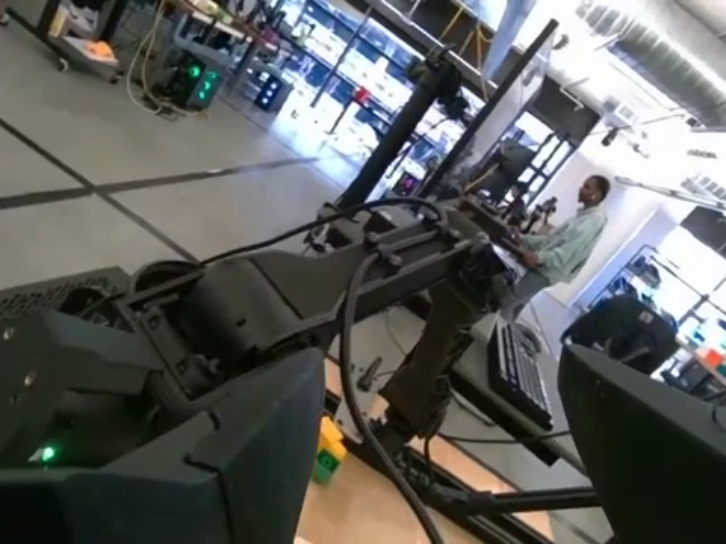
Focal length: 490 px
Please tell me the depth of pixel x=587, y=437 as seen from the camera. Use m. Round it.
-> 0.1 m
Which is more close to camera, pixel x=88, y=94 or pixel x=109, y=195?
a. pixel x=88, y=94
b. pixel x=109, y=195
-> b. pixel x=109, y=195
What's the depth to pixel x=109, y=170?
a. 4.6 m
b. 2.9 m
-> b. 2.9 m
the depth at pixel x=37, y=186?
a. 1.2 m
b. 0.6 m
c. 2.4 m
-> c. 2.4 m
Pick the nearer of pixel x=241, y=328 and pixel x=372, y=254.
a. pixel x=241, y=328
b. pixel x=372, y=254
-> a. pixel x=241, y=328
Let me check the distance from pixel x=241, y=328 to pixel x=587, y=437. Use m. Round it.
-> 0.2 m
